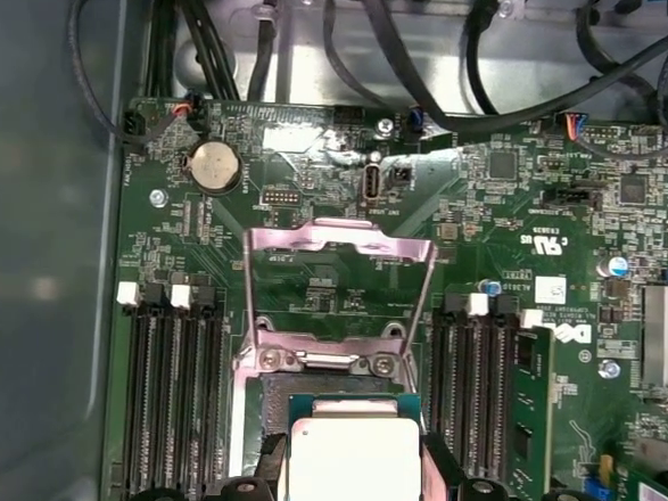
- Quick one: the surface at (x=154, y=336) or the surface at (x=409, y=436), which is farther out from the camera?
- the surface at (x=154, y=336)
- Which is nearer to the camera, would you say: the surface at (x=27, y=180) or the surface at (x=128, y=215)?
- the surface at (x=27, y=180)
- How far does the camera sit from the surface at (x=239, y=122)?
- 19.5 centimeters
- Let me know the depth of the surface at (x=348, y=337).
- 18.8 centimeters
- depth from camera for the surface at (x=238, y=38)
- 21.6 centimeters
